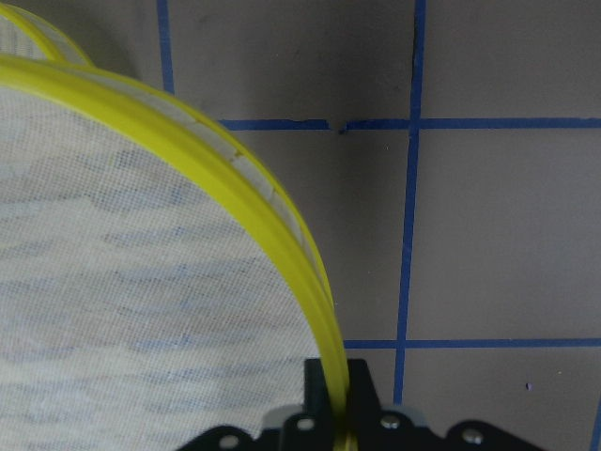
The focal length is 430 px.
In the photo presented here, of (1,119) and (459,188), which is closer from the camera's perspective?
(1,119)

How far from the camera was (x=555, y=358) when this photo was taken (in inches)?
19.13

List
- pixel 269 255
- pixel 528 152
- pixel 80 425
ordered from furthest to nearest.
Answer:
1. pixel 528 152
2. pixel 80 425
3. pixel 269 255

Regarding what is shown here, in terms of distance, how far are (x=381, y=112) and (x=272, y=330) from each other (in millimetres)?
308

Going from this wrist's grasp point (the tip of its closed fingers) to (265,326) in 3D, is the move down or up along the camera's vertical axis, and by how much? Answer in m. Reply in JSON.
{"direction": "up", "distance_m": 0.021}

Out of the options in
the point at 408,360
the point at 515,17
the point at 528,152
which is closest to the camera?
the point at 515,17

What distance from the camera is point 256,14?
0.398m

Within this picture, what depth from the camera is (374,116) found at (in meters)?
0.420

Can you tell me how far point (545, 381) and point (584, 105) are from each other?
1.000ft

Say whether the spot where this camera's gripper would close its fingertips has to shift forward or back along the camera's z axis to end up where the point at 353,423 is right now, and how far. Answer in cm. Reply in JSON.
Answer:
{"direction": "back", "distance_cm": 3.8}

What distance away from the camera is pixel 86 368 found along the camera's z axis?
0.538 feet

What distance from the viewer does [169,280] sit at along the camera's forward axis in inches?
6.13

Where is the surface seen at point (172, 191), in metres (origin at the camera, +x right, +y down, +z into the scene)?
(-0.045, -0.011, 0.145)

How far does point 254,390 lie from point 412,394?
38.2cm

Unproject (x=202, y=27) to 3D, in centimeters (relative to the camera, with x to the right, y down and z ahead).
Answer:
(-9.6, -18.1, 40.2)

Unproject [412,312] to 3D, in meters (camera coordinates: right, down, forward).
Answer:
(0.116, 0.098, 0.472)

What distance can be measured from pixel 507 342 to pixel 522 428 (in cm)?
11.9

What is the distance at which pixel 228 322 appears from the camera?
16.1 centimetres

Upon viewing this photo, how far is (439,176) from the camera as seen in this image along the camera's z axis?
435mm

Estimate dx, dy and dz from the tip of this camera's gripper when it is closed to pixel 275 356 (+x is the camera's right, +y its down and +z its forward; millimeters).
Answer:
(-22, -9, 5)

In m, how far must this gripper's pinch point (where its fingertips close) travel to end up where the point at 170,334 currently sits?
0.064

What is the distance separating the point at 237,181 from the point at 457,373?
45.9 centimetres

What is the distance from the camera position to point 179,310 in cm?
15.9

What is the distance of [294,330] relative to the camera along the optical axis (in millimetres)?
161

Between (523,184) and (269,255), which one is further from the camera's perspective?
(523,184)

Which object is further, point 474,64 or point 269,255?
point 474,64

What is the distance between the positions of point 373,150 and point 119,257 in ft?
1.040
